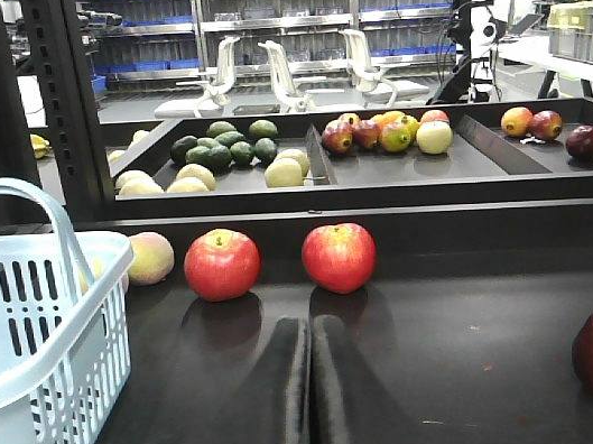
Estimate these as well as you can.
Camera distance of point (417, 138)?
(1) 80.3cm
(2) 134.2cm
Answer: 2
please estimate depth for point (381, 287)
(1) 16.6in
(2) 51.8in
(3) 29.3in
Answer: 3
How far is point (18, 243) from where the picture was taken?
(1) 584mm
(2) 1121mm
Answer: 1
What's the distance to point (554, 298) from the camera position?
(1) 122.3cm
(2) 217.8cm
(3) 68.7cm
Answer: 3
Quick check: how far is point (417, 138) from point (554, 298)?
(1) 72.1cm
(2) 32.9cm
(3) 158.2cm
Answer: 1
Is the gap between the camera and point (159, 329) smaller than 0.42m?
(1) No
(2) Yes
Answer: 1
